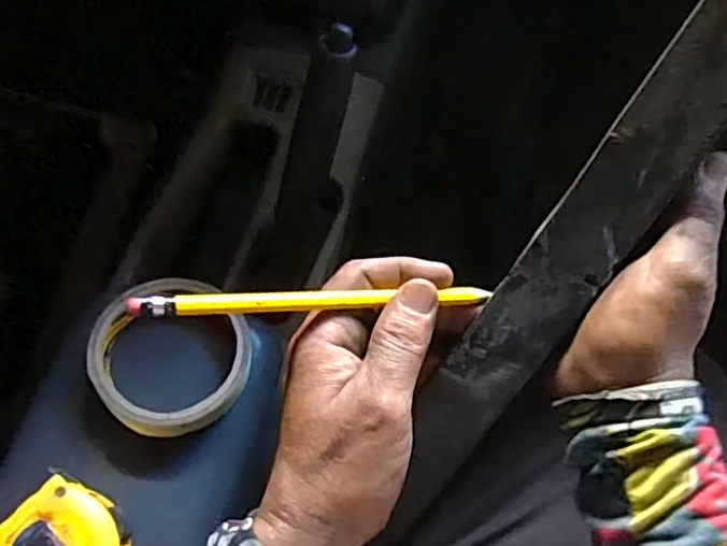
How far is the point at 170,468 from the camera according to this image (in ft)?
1.226

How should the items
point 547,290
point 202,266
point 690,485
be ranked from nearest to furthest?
point 690,485 < point 547,290 < point 202,266

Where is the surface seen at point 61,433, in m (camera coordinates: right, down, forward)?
(-0.167, 0.089, 0.369)

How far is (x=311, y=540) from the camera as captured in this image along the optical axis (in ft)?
0.876

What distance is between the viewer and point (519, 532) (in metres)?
0.412

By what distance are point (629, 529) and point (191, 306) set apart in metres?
0.199

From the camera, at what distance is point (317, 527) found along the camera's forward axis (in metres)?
0.267

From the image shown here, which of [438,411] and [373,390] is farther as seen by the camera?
[438,411]

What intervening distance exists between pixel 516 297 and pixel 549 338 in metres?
0.024

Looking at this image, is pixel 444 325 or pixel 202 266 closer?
pixel 444 325

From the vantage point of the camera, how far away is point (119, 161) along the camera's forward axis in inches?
28.64

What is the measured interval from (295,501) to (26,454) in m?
0.188

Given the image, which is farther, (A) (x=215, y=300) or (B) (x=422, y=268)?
(B) (x=422, y=268)

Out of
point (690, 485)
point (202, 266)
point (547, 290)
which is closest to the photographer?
point (690, 485)

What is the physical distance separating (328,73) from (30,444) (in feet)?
0.873

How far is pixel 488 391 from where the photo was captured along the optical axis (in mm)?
322

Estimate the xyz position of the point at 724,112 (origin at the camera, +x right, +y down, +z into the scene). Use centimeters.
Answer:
(14.7, -6.6, 27.2)

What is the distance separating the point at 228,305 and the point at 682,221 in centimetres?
19.6

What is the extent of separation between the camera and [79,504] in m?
0.330

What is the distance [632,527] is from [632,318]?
8.4 cm

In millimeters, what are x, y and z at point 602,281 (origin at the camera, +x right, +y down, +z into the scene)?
(107, 4, 299)

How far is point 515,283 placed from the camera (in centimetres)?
31.1

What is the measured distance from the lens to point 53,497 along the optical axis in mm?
329
